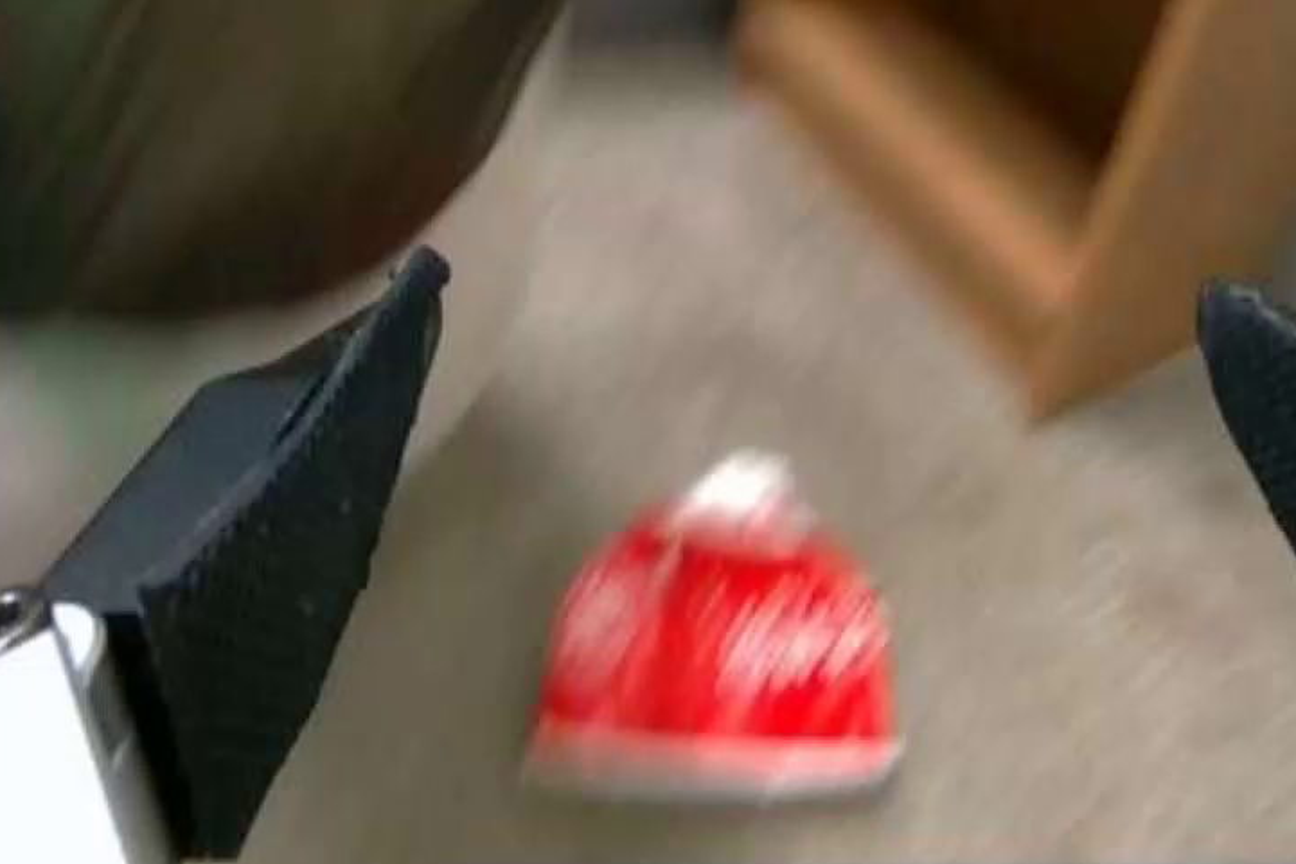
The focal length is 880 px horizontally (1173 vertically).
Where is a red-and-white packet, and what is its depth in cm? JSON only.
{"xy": [721, 642], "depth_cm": 36.9}
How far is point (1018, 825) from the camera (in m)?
0.391
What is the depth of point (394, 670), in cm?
36.6
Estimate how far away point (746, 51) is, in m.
0.835
